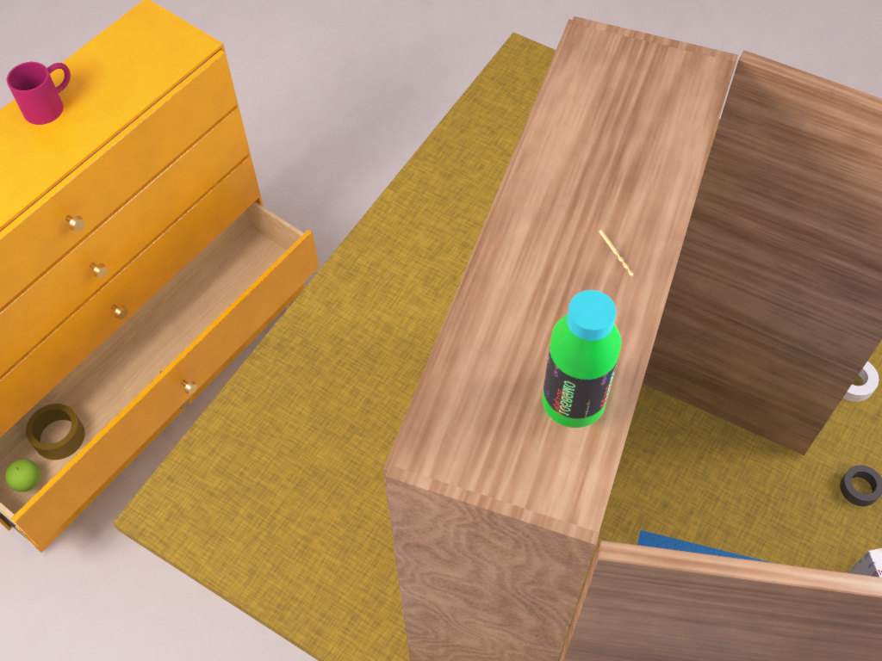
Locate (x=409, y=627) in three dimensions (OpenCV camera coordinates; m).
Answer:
(-0.032, 0.298, 1.073)

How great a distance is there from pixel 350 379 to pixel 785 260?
24.51 inches

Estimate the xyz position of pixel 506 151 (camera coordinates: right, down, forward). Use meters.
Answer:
(0.104, -0.284, 1.702)

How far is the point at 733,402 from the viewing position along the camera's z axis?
140.4cm

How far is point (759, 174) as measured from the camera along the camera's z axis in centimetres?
105.9

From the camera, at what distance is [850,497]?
54.39 inches

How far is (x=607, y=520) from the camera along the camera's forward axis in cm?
138.0

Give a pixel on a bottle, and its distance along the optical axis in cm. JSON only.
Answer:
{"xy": [581, 361], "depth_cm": 69.5}

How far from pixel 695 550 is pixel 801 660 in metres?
0.51

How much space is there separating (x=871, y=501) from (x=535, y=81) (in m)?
0.85

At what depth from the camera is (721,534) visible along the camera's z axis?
4.491 ft

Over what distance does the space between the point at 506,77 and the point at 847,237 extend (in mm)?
845

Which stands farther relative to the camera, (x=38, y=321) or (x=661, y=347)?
(x=38, y=321)

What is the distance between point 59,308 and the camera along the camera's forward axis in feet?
6.30

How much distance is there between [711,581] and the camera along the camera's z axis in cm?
72.7

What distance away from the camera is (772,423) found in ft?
4.58

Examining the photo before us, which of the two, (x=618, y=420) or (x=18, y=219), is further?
(x=18, y=219)

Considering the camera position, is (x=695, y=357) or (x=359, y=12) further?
(x=359, y=12)
